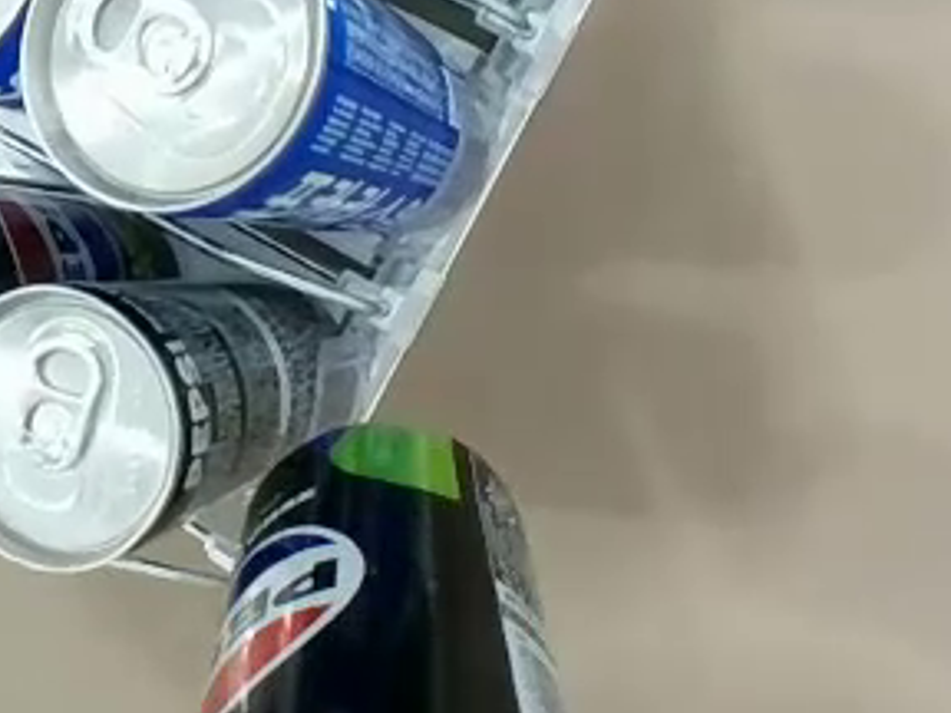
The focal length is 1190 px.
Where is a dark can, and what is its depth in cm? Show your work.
Pixel: (97, 410)
Edges: (131, 289), (137, 543)
Apparent span = sqrt((137 - 131)**2 + (543 - 289)**2) = 254 px
Actual span ~ 4.6 cm
Distance = focal length * actual span / apparent span = 1190 * 4.6 / 254 = 21.6 cm
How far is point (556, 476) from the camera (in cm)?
31.5
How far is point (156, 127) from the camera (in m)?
0.180
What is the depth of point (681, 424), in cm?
30.5
